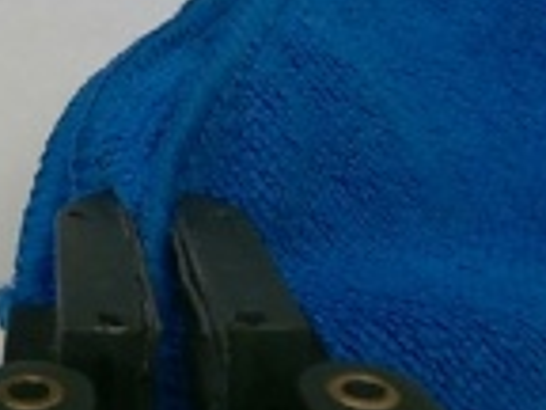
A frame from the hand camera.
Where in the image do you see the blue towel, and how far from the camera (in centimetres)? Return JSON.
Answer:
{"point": [483, 222], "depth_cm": 14.3}
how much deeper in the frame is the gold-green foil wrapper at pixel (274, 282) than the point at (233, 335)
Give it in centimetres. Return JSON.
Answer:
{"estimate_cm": null}
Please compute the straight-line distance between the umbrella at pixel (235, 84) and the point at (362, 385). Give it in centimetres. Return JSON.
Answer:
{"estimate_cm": null}
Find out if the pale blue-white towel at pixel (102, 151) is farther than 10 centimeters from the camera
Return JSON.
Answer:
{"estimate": null}
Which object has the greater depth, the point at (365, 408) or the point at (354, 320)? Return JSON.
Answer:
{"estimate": "point at (354, 320)"}
